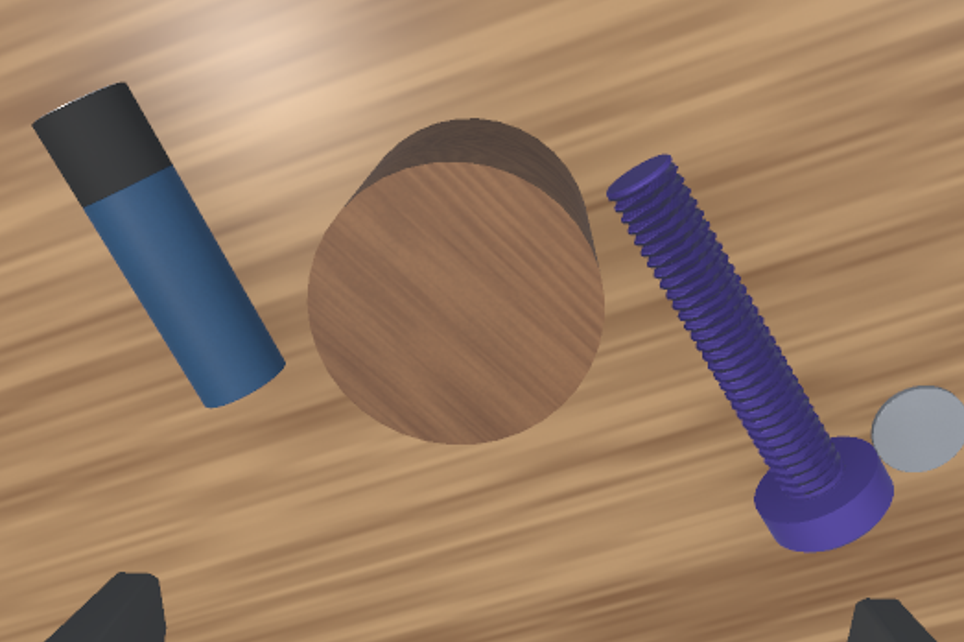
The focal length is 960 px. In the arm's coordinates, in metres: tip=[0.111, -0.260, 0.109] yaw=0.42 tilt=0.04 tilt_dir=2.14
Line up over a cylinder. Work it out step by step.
Cylinder: pixel (459, 286)
Where the gripper would land: (516, 354)
Gap right in the image ~ -0.010 m
Gap up in the image ~ 0.033 m
Image right, in the arm's axes = (cos(yaw), sin(yaw)) = (cos(0.42), sin(0.42)) = (0.913, 0.408)
Image up, in the arm's axes = (-sin(yaw), cos(yaw)) = (-0.408, 0.913)
Move = gap right * image right + gap up * image up = -0.010 * (0.913, 0.408) + 0.033 * (-0.408, 0.913) = (-0.023, 0.026) m
Target = tip + move = (0.111, -0.260) + (-0.023, 0.026) = (0.088, -0.234) m
Length of the move = sqrt((-0.023)**2 + 0.026**2) = 0.035 m
Lined up before the move (within 0.02 m)? 0.035 >= 0.02, so no
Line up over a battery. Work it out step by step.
Battery: pixel (161, 242)
Where the gripper would land: (516, 354)
Gap right in the image ~ -0.075 m
Gap up in the image ~ 0.030 m
Image right, in the arm's axes = (cos(yaw), sin(yaw)) = (cos(0.42), sin(0.42)) = (0.913, 0.408)
Image up, in the arm's axes = (-sin(yaw), cos(yaw)) = (-0.408, 0.913)
Move = gap right * image right + gap up * image up = -0.075 * (0.913, 0.408) + 0.030 * (-0.408, 0.913) = (-0.081, -0.003) m
Target = tip + move = (0.111, -0.260) + (-0.081, -0.003) = (0.030, -0.263) m
Length of the move = sqrt((-0.081)**2 + (-0.003)**2) = 0.081 m
Lined up before the move (within 0.02 m)? 0.081 >= 0.02, so no
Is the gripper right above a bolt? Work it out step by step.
Bolt: pixel (752, 371)
Where the gripper would land: (516, 354)
Gap right in the image ~ 0.051 m
Gap up in the image ~ 0.007 m
Image right, in the arm's axes = (cos(yaw), sin(yaw)) = (cos(0.42), sin(0.42)) = (0.913, 0.408)
Image up, in the arm's axes = (-sin(yaw), cos(yaw)) = (-0.408, 0.913)
Move = gap right * image right + gap up * image up = 0.051 * (0.913, 0.408) + 0.007 * (-0.408, 0.913) = (0.044, 0.027) m
Target = tip + move = (0.111, -0.260) + (0.044, 0.027) = (0.155, -0.233) m
Length of the move = sqrt(0.044**2 + 0.027**2) = 0.052 m
Lined up (within 0.02 m)? 0.052 >= 0.02, so no
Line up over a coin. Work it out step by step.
Coin: pixel (920, 428)
Where the gripper would land: (516, 354)
Gap right in the image ~ 0.100 m
Gap up in the image ~ -0.015 m
Image right, in the arm's axes = (cos(yaw), sin(yaw)) = (cos(0.42), sin(0.42)) = (0.913, 0.408)
Image up, in the arm's axes = (-sin(yaw), cos(yaw)) = (-0.408, 0.913)
Move = gap right * image right + gap up * image up = 0.100 * (0.913, 0.408) + (-0.015) * (-0.408, 0.913) = (0.097, 0.027) m
Target = tip + move = (0.111, -0.260) + (0.097, 0.027) = (0.208, -0.233) m
Length of the move = sqrt(0.097**2 + 0.027**2) = 0.101 m
Lined up before the move (within 0.02 m)? 0.101 >= 0.02, so no
